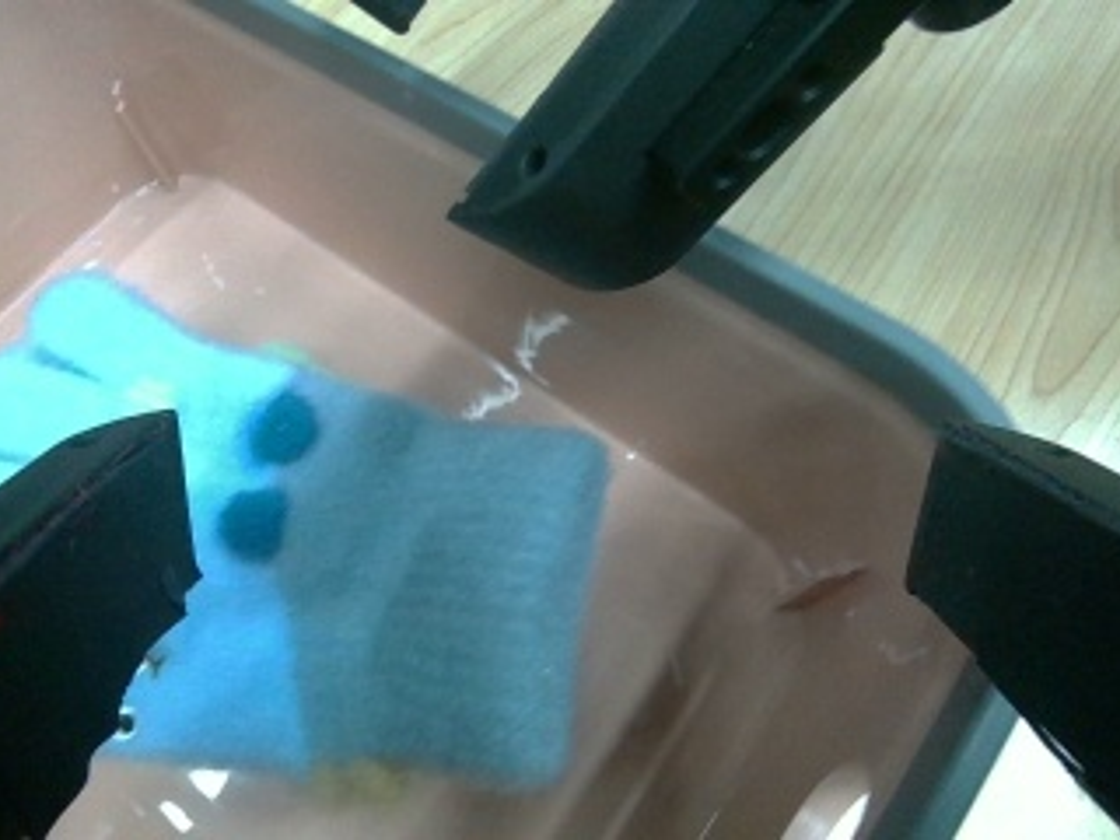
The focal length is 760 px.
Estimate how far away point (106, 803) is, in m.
0.18
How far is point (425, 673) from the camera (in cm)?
12.2
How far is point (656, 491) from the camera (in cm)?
19.5
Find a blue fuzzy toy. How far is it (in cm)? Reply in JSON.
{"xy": [372, 638], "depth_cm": 12.6}
